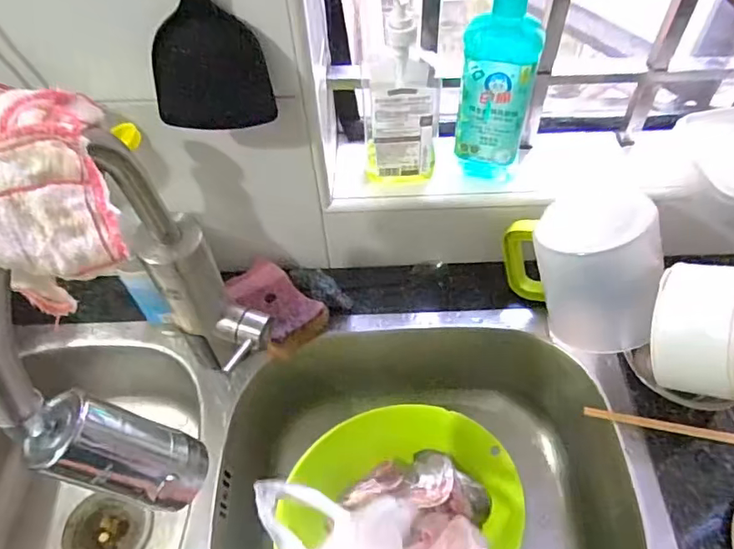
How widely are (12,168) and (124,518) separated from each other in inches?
22.79

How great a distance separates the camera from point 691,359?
0.467 m

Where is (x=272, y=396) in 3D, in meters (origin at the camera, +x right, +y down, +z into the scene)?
(-0.116, 0.152, 0.663)

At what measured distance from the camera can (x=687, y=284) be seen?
48.5 centimetres

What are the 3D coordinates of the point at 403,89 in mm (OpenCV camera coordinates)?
(37, -181, 534)

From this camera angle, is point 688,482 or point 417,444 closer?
point 688,482

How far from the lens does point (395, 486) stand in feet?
2.059

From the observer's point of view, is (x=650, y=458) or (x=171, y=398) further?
(x=171, y=398)

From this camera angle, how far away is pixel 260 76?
0.468 meters

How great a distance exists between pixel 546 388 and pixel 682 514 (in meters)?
0.191

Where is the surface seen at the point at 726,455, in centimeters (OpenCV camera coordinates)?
(35.6, 17.9, 50.7)

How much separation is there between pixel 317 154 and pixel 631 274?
13.40 inches

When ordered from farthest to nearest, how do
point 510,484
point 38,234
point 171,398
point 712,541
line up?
point 171,398 → point 510,484 → point 712,541 → point 38,234

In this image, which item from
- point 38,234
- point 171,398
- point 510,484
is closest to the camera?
point 38,234

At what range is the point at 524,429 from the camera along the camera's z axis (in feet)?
2.311

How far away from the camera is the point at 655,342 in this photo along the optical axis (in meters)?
0.486

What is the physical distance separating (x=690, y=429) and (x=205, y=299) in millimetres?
499

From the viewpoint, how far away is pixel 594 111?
699 millimetres

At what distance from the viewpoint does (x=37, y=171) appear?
26.0 cm

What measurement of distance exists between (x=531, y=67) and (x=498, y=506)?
1.551 ft

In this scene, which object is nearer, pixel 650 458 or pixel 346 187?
pixel 650 458

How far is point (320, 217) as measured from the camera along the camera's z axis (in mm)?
624

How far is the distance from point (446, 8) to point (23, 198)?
20.99 inches
